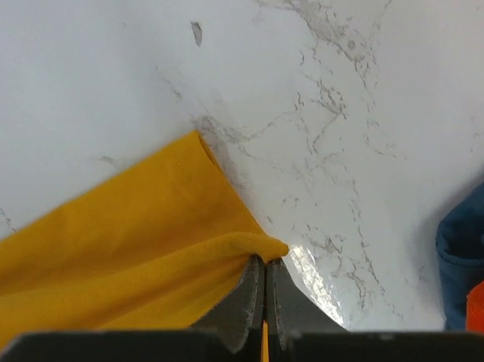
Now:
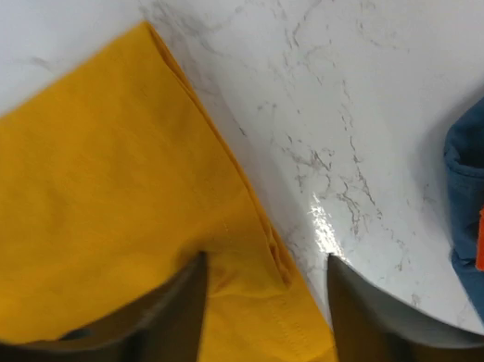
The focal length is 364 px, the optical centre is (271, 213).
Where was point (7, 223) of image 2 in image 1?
[67, 292]
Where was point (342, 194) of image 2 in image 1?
[351, 273]
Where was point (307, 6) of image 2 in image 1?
[325, 123]
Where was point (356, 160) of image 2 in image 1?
[363, 245]
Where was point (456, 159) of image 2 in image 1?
[446, 250]
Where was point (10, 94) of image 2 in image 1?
[80, 184]
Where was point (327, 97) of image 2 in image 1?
[340, 193]
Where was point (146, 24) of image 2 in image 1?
[196, 131]
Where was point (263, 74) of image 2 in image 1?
[288, 174]
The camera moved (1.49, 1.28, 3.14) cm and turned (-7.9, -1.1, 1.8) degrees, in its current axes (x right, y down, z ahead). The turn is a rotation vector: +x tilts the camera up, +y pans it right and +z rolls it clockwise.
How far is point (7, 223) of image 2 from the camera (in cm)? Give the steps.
In image 1: (67, 292)
Lens distortion: small
With the camera's turn undone = (67, 292) rotated by (7.9, 1.1, -1.8) degrees = (82, 246)
Shift in x = 82 - 7 = 75 px
Pixels from centre = 82 - 271 = -189 px
Depth = (focal length × move right - pixels from centre × move ahead) / shift = (364 × 1.49 - (-189) × 3.14) / 75 = (542.36 - (-593.46)) / 75 = 1135.82 / 75 = 15.1 cm
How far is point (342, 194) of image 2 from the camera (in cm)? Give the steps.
In image 1: (351, 273)
Lens distortion: small
With the camera's turn undone = (351, 273) rotated by (7.9, 1.1, -1.8) degrees = (358, 220)
Shift in y = 220 - 194 = 26 px
Pixels from centre = 220 - 213 = 7 px
Depth = (focal length × move down - pixels from centre × move ahead) / shift = (364 × 1.28 - 7 × 3.14) / 26 = (465.92 - 21.98) / 26 = 443.94 / 26 = 17.1 cm
